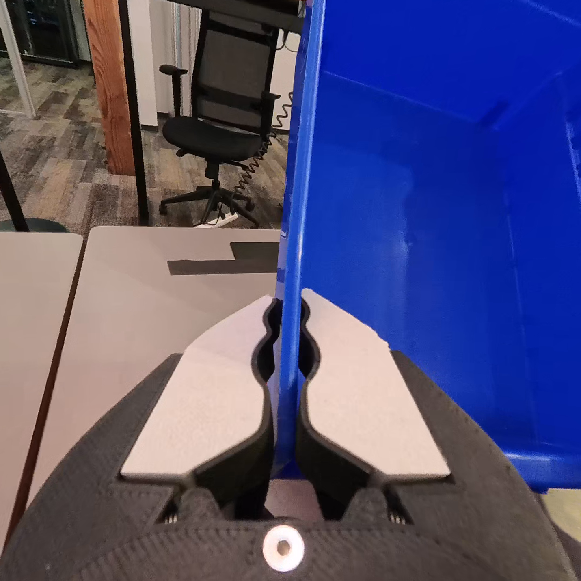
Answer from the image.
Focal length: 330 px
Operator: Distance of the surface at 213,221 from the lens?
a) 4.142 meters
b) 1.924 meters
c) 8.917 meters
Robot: b
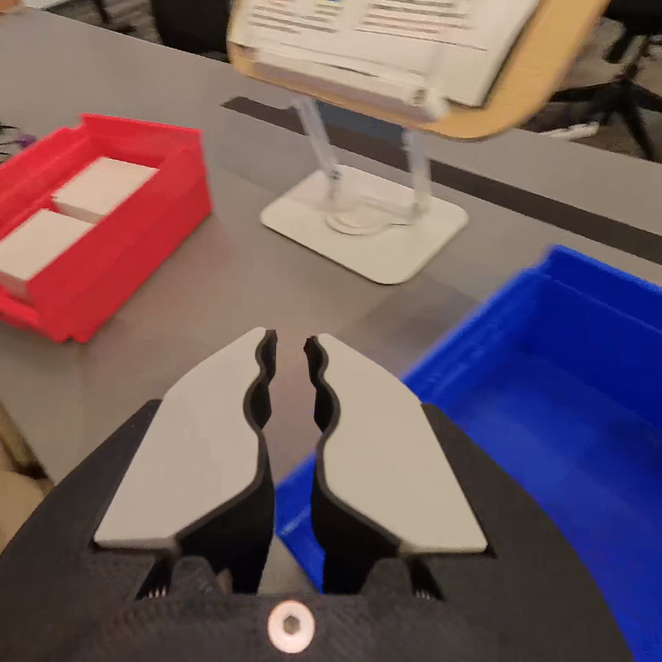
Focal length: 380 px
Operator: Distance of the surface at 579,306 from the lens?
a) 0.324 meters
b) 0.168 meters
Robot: a
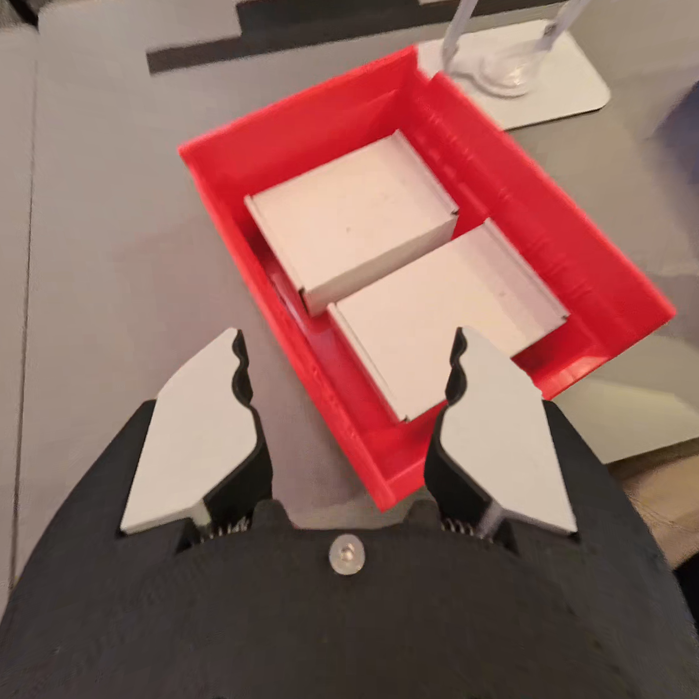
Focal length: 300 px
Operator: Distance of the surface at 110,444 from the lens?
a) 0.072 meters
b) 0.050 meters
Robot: a
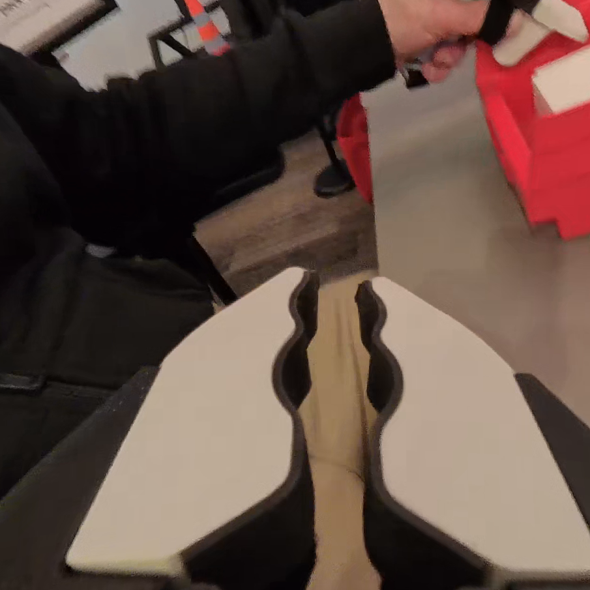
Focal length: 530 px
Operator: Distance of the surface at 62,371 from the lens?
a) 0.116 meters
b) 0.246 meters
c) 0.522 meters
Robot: b
